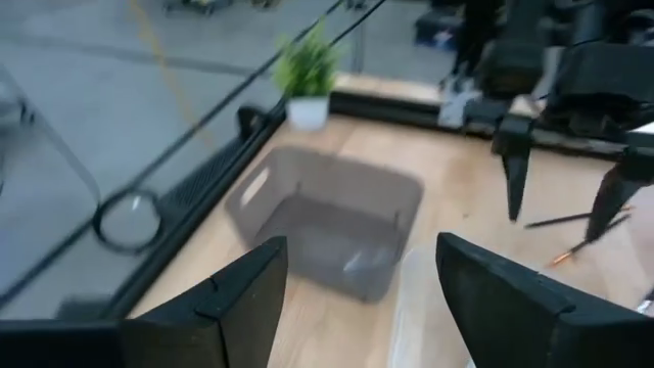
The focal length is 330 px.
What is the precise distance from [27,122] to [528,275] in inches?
123.98

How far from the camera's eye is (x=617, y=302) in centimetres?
35.2

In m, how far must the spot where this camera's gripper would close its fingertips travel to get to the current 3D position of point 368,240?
0.32

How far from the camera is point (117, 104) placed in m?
2.46

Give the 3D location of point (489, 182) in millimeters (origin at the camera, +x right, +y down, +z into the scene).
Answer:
(240, -8, 494)

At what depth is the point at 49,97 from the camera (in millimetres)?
2552

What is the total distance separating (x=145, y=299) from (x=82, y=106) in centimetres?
274.2

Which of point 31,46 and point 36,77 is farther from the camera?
point 31,46

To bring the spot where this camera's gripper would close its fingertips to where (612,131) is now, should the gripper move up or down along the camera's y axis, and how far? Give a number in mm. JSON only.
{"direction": "up", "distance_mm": 63}

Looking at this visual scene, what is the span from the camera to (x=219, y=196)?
47.5 cm

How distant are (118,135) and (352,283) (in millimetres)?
2331

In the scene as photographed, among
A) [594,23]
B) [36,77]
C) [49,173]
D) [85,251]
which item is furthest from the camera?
[36,77]

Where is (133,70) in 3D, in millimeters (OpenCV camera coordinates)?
(-1720, -1029, 2872)

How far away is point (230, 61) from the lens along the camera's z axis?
294.3cm

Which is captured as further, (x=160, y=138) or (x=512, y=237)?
(x=160, y=138)

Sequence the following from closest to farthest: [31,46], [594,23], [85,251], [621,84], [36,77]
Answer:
[621,84]
[594,23]
[85,251]
[36,77]
[31,46]

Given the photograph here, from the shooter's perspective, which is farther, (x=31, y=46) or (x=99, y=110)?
(x=31, y=46)

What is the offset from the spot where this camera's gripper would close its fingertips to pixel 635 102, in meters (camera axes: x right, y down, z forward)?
(0.194, -0.076, 0.109)

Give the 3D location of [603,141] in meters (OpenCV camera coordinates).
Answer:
(0.219, -0.037, 0.262)

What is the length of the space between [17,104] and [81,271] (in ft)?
6.24

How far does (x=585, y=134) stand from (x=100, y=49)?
4079 mm

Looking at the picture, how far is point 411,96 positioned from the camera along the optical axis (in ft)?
2.19

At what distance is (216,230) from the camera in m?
0.44

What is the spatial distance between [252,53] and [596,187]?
3.07 meters

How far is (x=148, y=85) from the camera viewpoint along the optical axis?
8.731 feet

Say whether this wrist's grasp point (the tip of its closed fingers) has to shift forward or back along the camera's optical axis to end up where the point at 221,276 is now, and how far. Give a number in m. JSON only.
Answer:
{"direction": "back", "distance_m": 0.035}

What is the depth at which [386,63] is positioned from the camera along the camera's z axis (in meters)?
2.79
